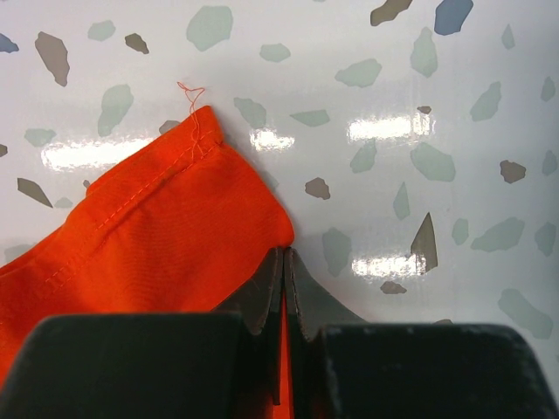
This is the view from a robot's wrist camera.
Tell me the distance between the camera and pixel (495,277). Answer: roughly 5.9 in
Give the depth of pixel (385,312) relative to the camera. Answer: roughly 6.2 in
please estimate depth for pixel (251,163) Answer: roughly 5.7 in
How far back from the lens is pixel (299,261)? Answer: roughly 5.0 in
